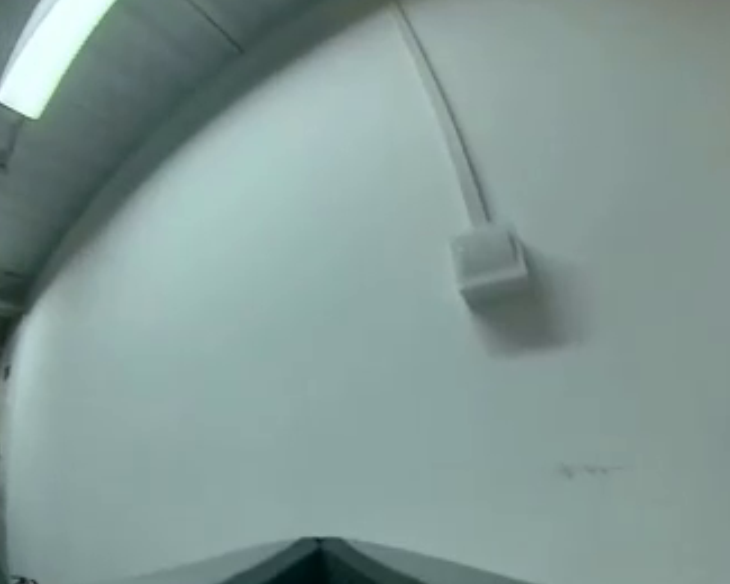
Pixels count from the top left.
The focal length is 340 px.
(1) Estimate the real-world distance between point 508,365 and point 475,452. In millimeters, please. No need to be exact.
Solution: 116 mm
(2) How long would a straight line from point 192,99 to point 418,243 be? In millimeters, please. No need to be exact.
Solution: 1331 mm
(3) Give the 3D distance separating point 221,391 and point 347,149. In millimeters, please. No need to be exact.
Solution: 550 mm
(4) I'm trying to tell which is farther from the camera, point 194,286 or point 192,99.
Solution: point 192,99
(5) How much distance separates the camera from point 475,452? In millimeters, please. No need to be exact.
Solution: 383 mm
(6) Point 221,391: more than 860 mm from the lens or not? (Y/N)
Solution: N
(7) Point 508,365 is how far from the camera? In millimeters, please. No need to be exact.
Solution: 408 mm
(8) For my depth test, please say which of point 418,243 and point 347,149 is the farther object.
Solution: point 347,149
